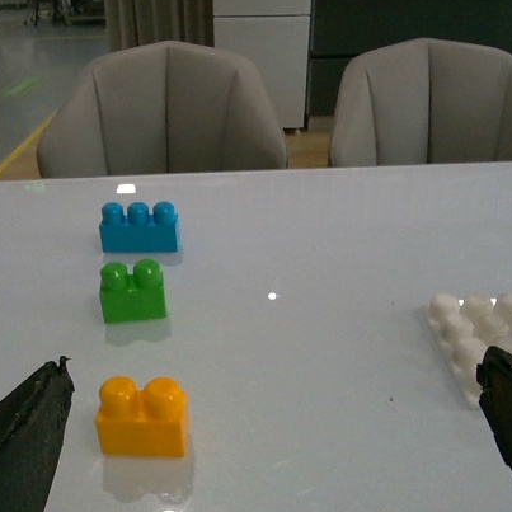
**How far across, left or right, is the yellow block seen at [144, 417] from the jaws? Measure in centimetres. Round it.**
left: 6 centimetres

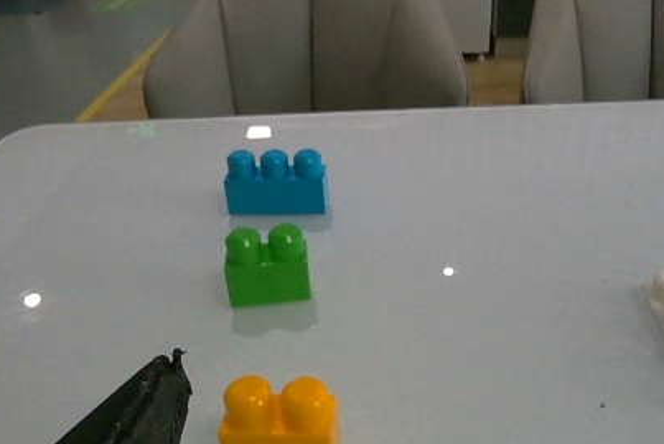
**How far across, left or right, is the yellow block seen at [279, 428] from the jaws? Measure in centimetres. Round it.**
left: 6 centimetres

